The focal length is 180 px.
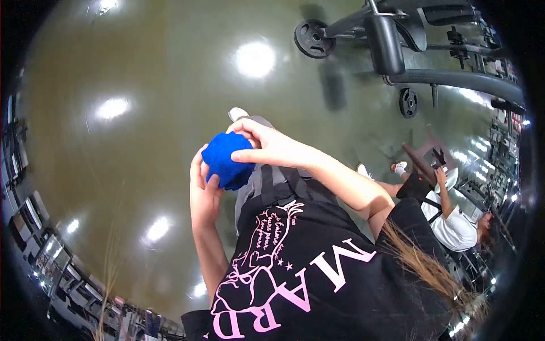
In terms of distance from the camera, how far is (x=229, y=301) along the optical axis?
0.17 meters

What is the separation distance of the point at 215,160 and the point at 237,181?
0.157 ft

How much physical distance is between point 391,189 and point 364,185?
1.14 metres

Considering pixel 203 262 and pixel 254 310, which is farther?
pixel 203 262

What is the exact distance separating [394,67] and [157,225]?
82.65 inches

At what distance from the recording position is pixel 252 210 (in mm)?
384

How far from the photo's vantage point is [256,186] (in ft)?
1.56

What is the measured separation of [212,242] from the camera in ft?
1.02

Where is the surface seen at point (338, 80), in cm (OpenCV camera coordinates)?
(54.4, -64.7, 109.8)

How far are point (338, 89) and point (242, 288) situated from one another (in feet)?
4.41

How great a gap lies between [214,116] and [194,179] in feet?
3.08

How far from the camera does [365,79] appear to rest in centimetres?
109.7

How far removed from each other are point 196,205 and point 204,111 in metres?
0.98

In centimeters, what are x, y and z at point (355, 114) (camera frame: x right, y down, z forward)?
(74.4, -44.6, 126.0)

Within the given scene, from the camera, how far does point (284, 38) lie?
3.048ft

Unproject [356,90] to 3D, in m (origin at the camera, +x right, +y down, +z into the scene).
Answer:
(0.723, -0.616, 1.149)

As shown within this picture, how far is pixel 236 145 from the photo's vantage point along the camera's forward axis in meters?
0.26

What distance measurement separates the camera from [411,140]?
1430 mm

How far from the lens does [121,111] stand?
98.6cm
